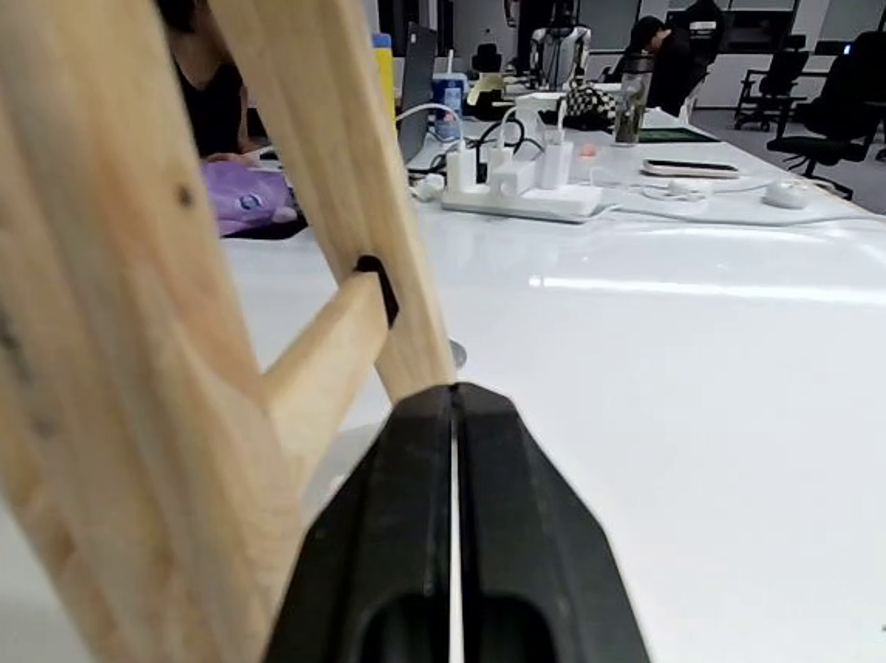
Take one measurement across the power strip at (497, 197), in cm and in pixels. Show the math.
Actual size ≈ 22.0 cm
Edges: (444, 193), (597, 206)
Size in pixels = √((597 − 444)² + (206 − 193)²) = 154 px
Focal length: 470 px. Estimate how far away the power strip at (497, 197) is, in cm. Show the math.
Distance = focal length × actual size ÷ size in pixels = 470 × 22.0 ÷ 154 = 67.1 cm
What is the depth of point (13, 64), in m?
0.062
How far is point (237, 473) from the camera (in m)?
0.088
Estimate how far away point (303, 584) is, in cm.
6.0
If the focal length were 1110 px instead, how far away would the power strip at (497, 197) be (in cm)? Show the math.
Distance = focal length × actual size ÷ size in pixels = 1110 × 22.0 ÷ 154 = 158.6 cm
